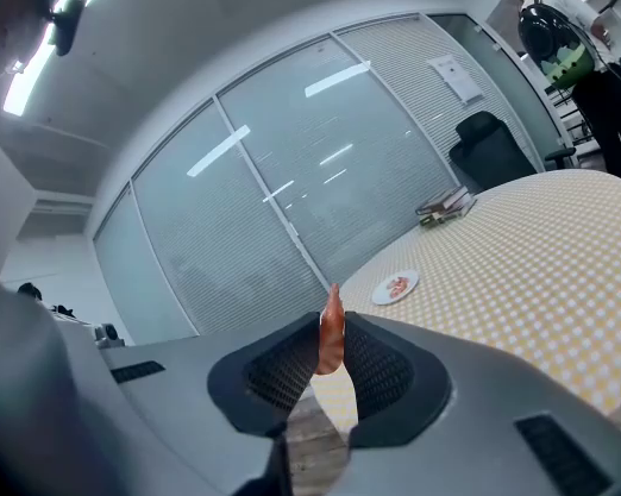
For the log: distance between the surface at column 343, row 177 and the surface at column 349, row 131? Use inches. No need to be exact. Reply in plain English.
Between the surface at column 343, row 177 and the surface at column 349, row 131, the distance is 13 in.

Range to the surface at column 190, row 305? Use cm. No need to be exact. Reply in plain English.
The camera is separated from the surface at column 190, row 305 by 126 cm.

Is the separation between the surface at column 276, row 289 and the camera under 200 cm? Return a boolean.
True

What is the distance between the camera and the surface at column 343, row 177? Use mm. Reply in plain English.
The estimated depth of the surface at column 343, row 177 from the camera is 1019 mm.

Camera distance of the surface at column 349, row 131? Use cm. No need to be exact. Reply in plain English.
Along the camera's viewing axis, the surface at column 349, row 131 is 98 cm out.

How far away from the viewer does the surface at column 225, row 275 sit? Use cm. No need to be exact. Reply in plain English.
In this image, the depth of the surface at column 225, row 275 is roughly 119 cm.

